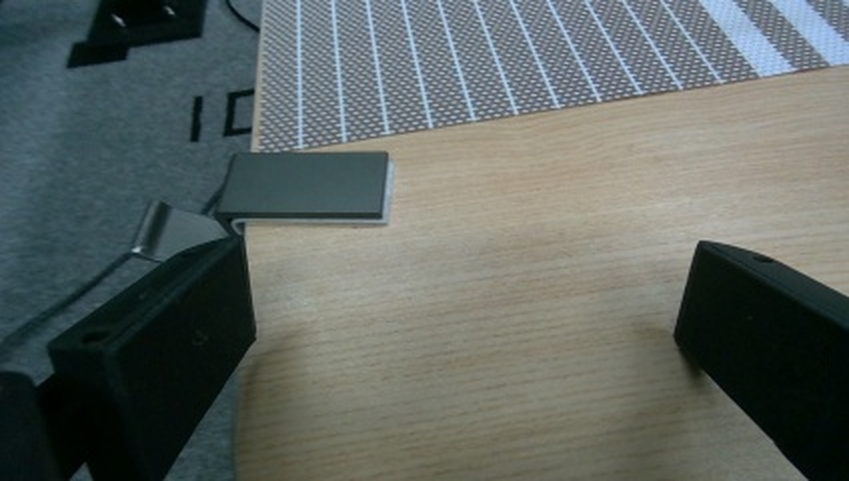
What's the real length of the grey clamp plate, longest dimension?
roughly 4.6 cm

